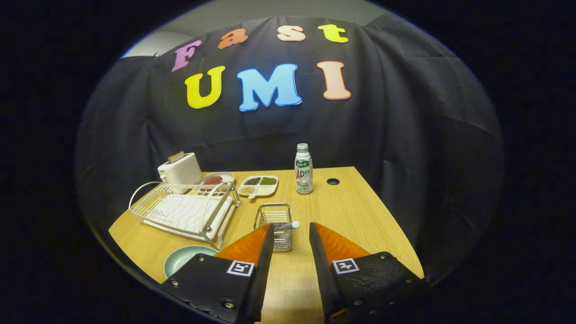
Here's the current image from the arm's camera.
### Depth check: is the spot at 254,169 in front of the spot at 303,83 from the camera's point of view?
no

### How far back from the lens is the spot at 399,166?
657 millimetres

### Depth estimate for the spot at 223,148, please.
821 millimetres

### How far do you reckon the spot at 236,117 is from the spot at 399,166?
962 millimetres

